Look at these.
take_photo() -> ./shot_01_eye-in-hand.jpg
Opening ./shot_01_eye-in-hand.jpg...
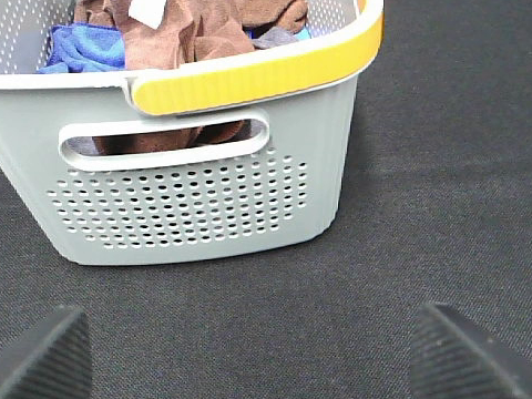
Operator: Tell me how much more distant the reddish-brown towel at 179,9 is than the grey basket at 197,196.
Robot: By about 9.7cm.
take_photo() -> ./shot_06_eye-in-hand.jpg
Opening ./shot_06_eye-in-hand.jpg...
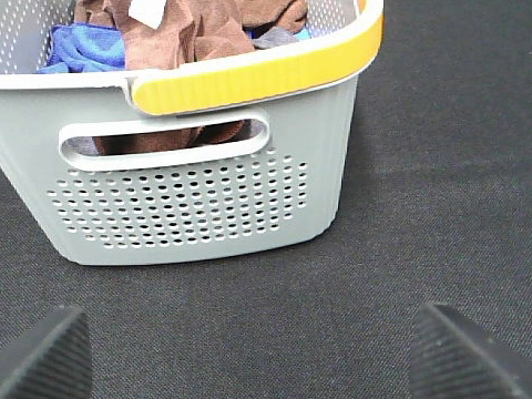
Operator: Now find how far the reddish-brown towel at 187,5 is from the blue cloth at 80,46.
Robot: The distance is about 10.2cm.
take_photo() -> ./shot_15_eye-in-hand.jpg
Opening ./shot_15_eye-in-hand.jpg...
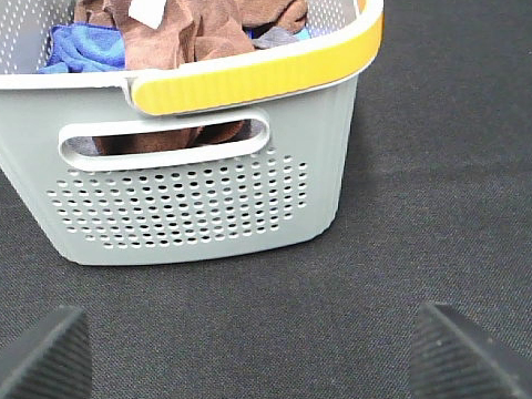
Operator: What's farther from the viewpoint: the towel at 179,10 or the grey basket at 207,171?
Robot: That would be the towel.
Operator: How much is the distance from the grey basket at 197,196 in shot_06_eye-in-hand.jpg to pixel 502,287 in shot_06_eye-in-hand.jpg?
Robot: Around 23.0cm, point to point.
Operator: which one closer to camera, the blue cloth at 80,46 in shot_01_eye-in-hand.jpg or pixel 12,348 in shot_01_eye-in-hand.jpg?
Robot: Pixel 12,348 in shot_01_eye-in-hand.jpg is closer.
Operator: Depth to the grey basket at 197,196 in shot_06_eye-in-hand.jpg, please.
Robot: Estimated at 36.1cm.
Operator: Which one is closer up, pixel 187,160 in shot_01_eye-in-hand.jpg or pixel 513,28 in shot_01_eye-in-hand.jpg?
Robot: Pixel 187,160 in shot_01_eye-in-hand.jpg.
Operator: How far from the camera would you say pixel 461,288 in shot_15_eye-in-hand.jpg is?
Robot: Roughly 40.5cm.
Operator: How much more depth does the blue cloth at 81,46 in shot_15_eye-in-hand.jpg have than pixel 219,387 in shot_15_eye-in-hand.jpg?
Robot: The blue cloth at 81,46 in shot_15_eye-in-hand.jpg is 11.7cm farther back.
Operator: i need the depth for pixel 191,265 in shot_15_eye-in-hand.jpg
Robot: Looks like 42.6cm.
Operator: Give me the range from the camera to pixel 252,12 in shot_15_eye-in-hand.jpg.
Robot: 53.4cm.
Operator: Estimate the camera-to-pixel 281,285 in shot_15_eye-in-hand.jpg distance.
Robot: Maybe 41.2cm.
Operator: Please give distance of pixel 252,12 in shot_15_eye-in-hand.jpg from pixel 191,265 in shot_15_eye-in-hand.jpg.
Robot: It's about 26.1cm.
